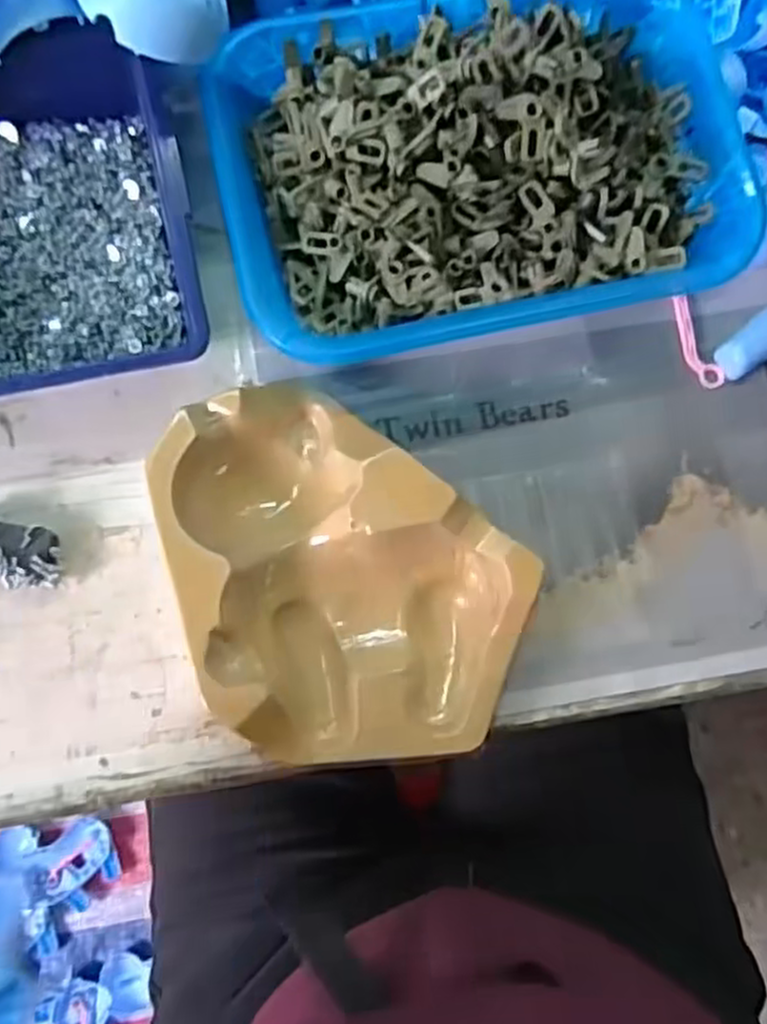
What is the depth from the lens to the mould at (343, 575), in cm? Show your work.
Edges: (167, 573), (543, 573)
Real size across the view ≈ 18.0 cm
Size in pixels = 543 - 167 = 376 px
Focal length ≈ 750 px
Depth = focal length · real size / size in pixels = 750 · 18.0 / 376 = 35.9 cm
